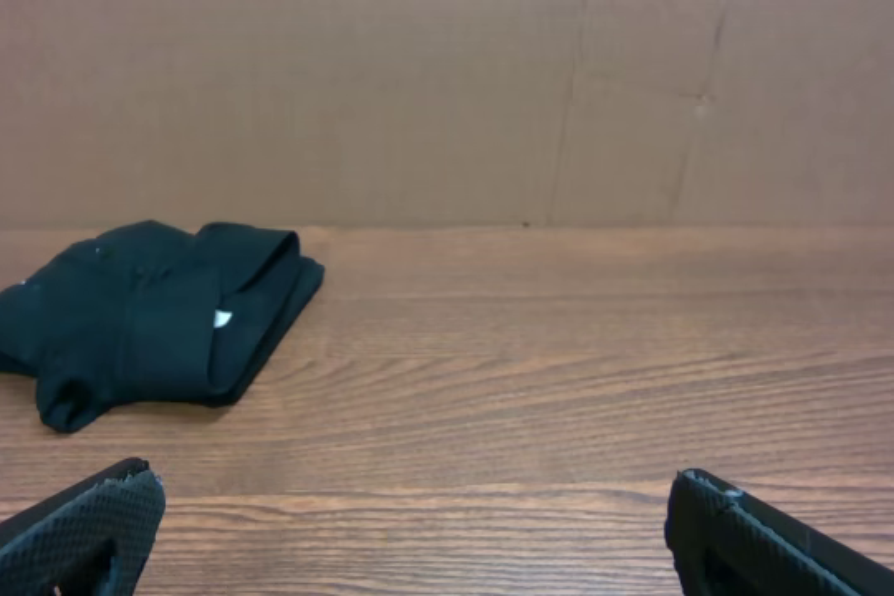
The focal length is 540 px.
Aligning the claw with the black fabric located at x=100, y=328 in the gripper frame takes 21.1 centimeters to the left and 10.3 centimeters down.
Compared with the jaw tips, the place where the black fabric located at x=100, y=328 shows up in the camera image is higher.
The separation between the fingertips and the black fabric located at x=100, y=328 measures 33.7 centimeters.
